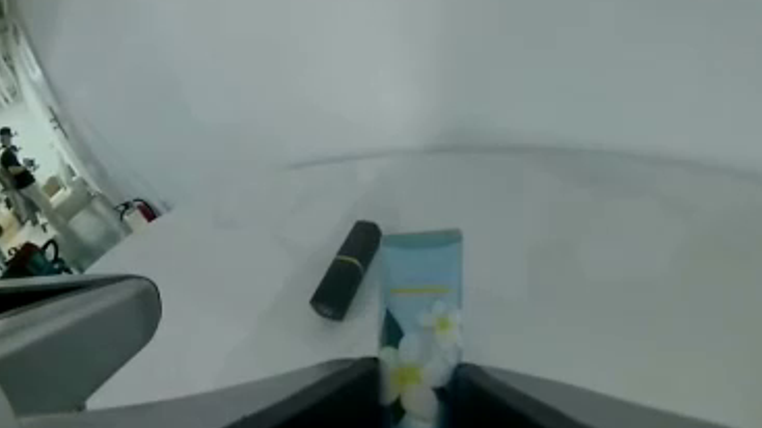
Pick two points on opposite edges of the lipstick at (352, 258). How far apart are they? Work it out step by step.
Real size ≈ 7.5 cm
Edges: (323, 317), (371, 222)
Apparent size = √((371 − 323)² + (317 − 222)²) = 106 px
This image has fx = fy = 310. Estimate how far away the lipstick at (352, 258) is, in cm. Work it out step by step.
Distance = focal length × real size / apparent size = 310 × 7.5 / 106 = 21.9 cm
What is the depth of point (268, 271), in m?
0.24
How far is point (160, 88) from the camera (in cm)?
51.5
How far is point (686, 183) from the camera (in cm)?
20.9
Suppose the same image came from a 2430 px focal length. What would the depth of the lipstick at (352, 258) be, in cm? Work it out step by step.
Distance = focal length × real size / apparent size = 2430 × 7.5 / 106 = 171.9 cm
